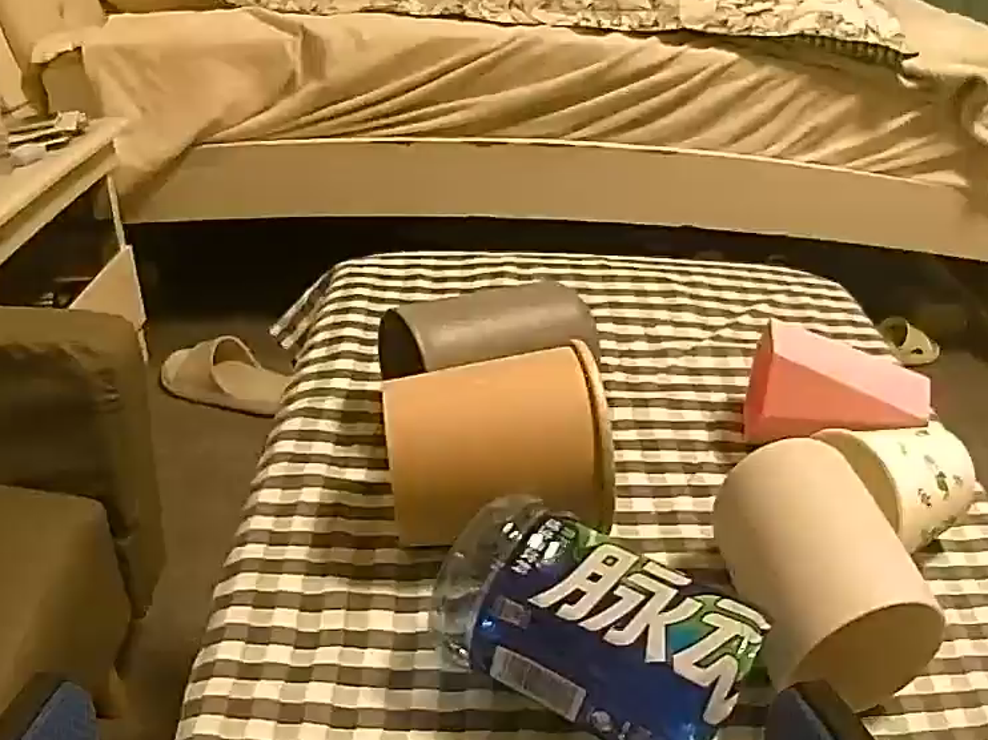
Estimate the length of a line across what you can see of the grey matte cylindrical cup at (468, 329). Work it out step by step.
Real size ≈ 11.1 cm
Edge pixels: (378, 340), (589, 315)
Apparent size = sqrt((589 - 378)^2 + (340 - 315)^2) = 212 px
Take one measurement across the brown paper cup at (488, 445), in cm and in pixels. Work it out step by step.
Real size ≈ 8.7 cm
Edge pixels: (388, 456), (608, 434)
Apparent size = sqrt((608 - 388)^2 + (456 - 434)^2) = 221 px
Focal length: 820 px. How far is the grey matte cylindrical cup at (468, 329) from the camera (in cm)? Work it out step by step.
Distance from the camera = focal length * real size / apparent size = 820 * 11.1 / 212 = 42.9 cm
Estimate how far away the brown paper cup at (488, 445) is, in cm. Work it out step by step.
Distance from the camera = focal length * real size / apparent size = 820 * 8.7 / 221 = 32.3 cm
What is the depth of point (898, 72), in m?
1.098
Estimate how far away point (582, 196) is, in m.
1.306
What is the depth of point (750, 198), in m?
1.276
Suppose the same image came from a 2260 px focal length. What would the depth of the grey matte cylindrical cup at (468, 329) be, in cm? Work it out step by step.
Distance from the camera = focal length * real size / apparent size = 2260 * 11.1 / 212 = 118.3 cm
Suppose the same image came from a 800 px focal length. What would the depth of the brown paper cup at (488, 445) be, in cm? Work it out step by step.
Distance from the camera = focal length * real size / apparent size = 800 * 8.7 / 221 = 31.5 cm
